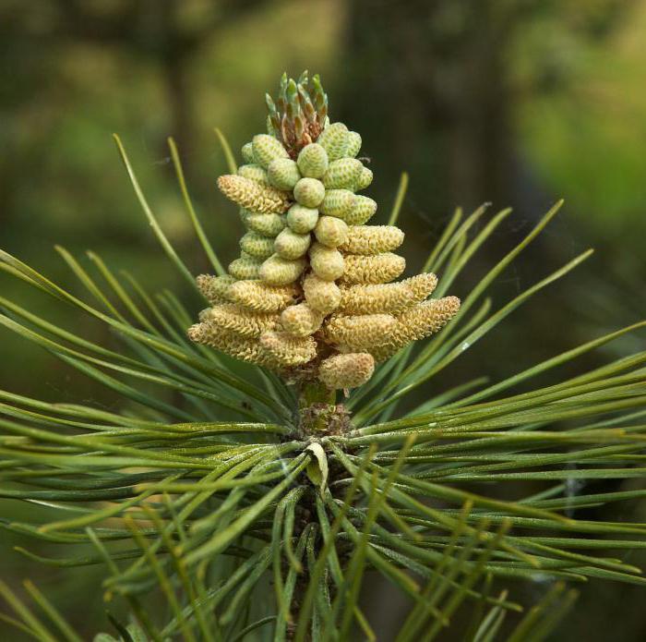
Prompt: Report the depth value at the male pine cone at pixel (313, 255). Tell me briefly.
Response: 0.215 metres.

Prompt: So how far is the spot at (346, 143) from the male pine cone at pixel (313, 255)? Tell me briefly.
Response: My estimate is 0.020 metres.

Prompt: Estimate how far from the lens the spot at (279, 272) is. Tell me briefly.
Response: 0.214 metres or so.

